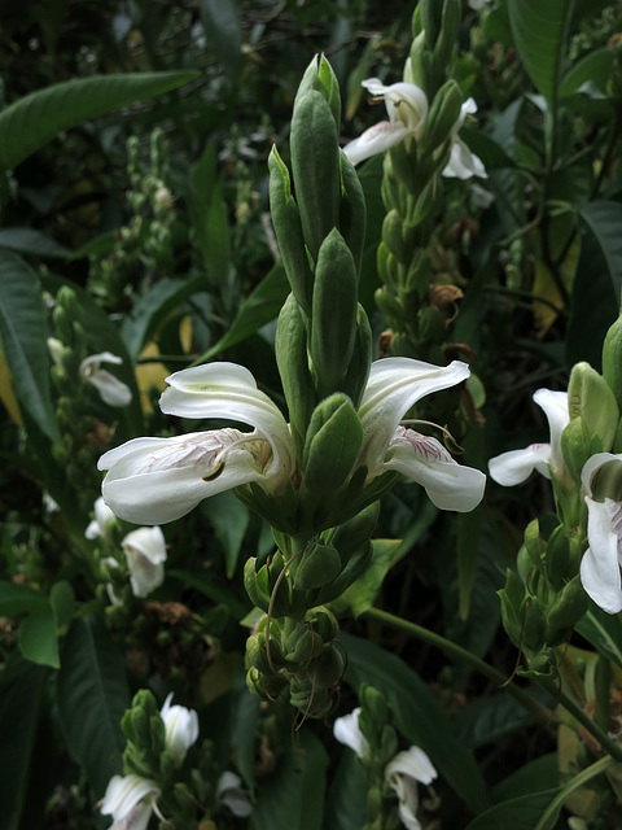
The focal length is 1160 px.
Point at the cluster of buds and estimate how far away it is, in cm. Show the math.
Location: (323, 420)
Edges: (271, 695), (323, 57)
Span in the image = √((323 − 271)² + (695 − 57)²) = 640 px
Actual span ≈ 7.2 cm
Depth = focal length × actual span ÷ span in the image = 1160 × 7.2 ÷ 640 = 13.1 cm
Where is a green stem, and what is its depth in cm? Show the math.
Location: (467, 658)
Edges: (369, 608), (553, 715)
Span in the image = √((553 − 369)² + (715 − 608)²) = 213 px
Actual span ≈ 3.4 cm
Depth = focal length × actual span ÷ span in the image = 1160 × 3.4 ÷ 213 = 18.5 cm
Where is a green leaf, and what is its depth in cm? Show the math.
Location: (93, 700)
Edges: (87, 619), (100, 796)
Span in the image = √((100 − 87)² + (796 − 619)²) = 177 px
Actual span ≈ 3.9 cm
Depth = focal length × actual span ÷ span in the image = 1160 × 3.9 ÷ 177 = 25.6 cm
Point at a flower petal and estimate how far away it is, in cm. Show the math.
Location: (174, 474)
Edges: (101, 490), (267, 445)
Span in the image = √((267 − 101)² + (490 − 445)²) = 172 px
Actual span ≈ 1.9 cm
Depth = focal length × actual span ÷ span in the image = 1160 × 1.9 ÷ 172 = 12.8 cm
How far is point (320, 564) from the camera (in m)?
0.13
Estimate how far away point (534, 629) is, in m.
0.16
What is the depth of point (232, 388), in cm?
13.7
